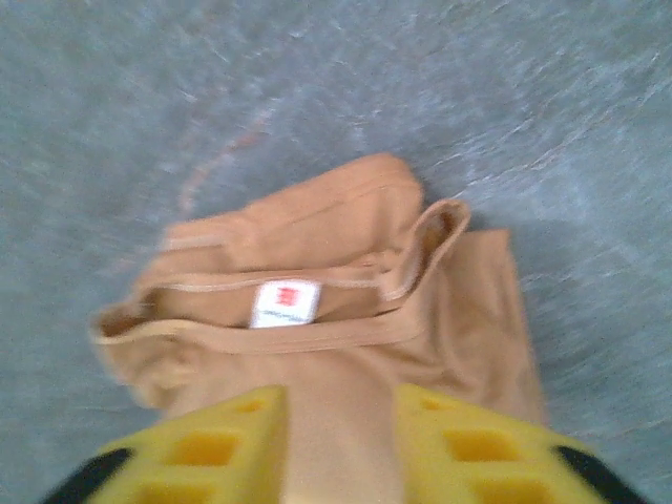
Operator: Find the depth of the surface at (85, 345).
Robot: Approx. 31.6 cm.
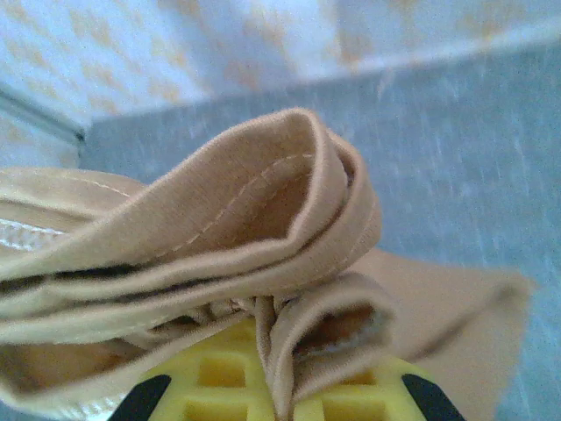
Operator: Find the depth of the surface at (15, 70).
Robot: Approx. 52.4 cm.
